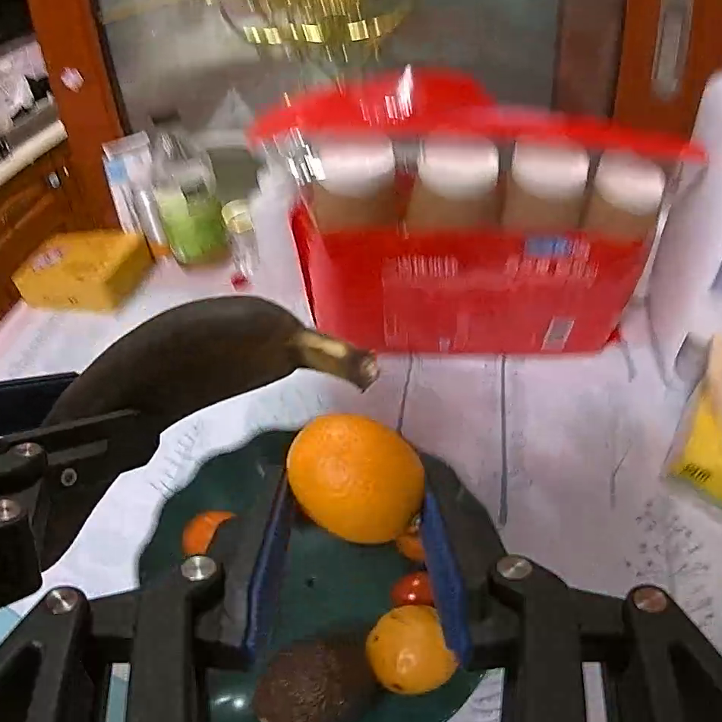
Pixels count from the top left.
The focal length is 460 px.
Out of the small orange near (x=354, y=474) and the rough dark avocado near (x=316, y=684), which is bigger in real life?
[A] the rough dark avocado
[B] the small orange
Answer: A
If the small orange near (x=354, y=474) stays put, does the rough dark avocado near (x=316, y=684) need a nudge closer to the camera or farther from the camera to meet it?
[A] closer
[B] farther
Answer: A
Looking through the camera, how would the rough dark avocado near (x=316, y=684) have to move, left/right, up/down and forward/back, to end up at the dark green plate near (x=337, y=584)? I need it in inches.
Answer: 0.3in to the right, 0.6in up and 3.5in forward
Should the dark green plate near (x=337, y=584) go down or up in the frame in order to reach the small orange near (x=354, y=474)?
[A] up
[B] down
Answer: A
